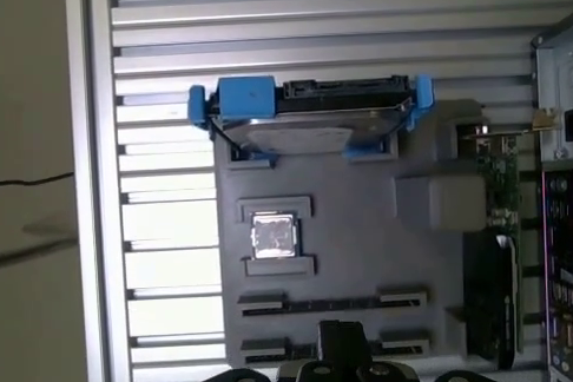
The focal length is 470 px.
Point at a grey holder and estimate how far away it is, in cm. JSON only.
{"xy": [342, 259], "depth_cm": 37.4}
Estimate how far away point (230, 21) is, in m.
0.378
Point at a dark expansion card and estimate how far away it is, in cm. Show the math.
Location: (494, 295)
Edge pixels: (488, 136), (496, 362)
Size in pixels = sqrt((496 - 488)**2 + (362 - 136)**2) = 226 px
Real size ~ 15.2 cm
Distance from the camera = focal length * real size / size in pixels = 470 * 15.2 / 226 = 31.6 cm
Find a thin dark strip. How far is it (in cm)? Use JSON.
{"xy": [330, 304], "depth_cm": 37.0}
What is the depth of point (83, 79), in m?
0.375
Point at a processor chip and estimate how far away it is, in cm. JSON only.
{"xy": [272, 236], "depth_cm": 36.2}
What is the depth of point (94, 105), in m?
0.381
